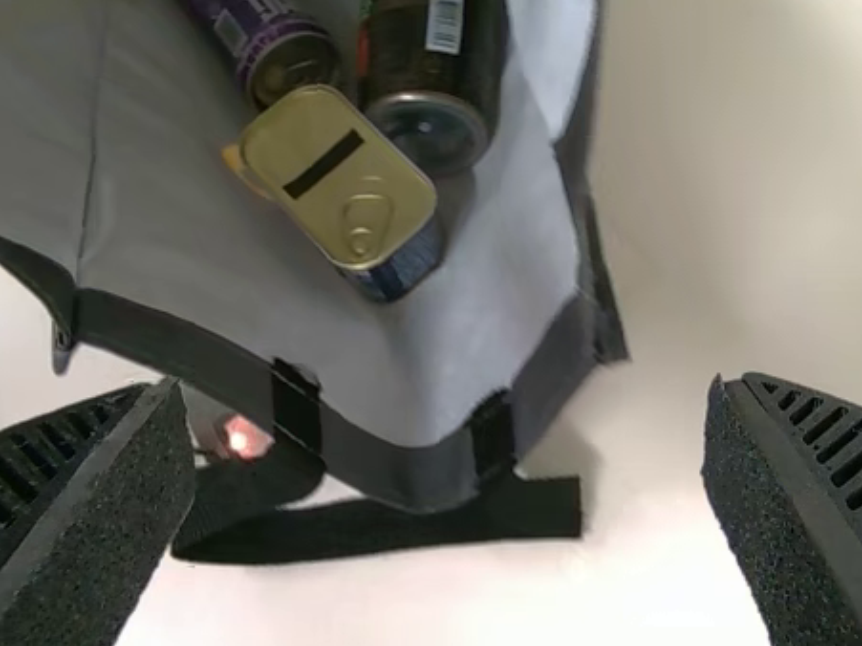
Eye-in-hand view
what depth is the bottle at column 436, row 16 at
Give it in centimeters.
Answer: roughly 34.7cm
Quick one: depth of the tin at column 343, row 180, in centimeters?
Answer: roughly 33.8cm
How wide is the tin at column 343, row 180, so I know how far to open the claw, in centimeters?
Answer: roughly 5.6cm
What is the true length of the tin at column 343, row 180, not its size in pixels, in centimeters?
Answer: roughly 11.0cm
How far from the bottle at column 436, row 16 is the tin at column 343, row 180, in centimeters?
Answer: roughly 8.9cm
